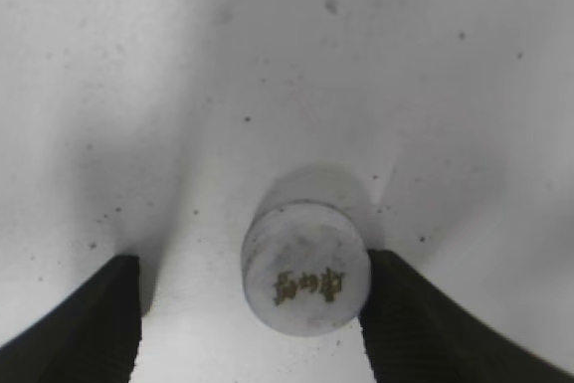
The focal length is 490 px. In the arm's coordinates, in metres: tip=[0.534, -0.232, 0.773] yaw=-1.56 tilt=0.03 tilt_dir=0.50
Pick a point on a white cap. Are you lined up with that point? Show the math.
White cap: pixel (305, 270)
Going straight down, the gripper lands at: (253, 289)
Offset right in the image ≈ 0.011 m
Offset up in the image ≈ 0.013 m
Image right, in the arm's axes = (cos(yaw), sin(yaw)) = (cos(-1.56), sin(-1.56)) = (0.011, -1.000)
Image up, in the arm's axes = (-sin(yaw), cos(yaw)) = (1.000, 0.011)
Move = offset right · image right + offset up · image up = 0.011 · (0.011, -1.000) + 0.013 · (1.000, 0.011) = (0.013, -0.011) m
New position = tip + move = (0.534, -0.232) + (0.013, -0.011) = (0.547, -0.243) m
Distance to move = √(0.013² + (-0.011)²) = 0.017 m
Lined up (within 0.02 m)? 0.017 < 0.02, so yes
